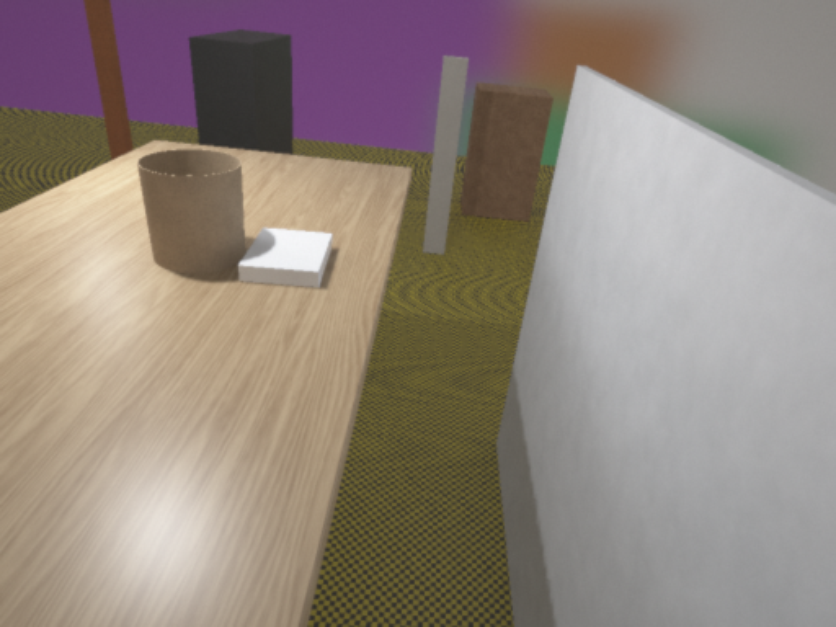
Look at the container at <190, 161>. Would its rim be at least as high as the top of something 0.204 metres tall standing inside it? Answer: No
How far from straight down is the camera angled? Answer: 61 degrees
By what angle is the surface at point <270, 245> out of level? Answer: 0 degrees
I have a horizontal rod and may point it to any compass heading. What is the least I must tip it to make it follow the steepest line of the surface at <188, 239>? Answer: 89 degrees
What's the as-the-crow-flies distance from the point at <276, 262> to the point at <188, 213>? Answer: 0.134 metres
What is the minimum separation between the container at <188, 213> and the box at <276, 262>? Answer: 0.014 metres
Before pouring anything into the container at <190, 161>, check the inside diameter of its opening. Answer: 0.136 metres
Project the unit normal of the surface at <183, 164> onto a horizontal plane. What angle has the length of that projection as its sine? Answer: 89 degrees
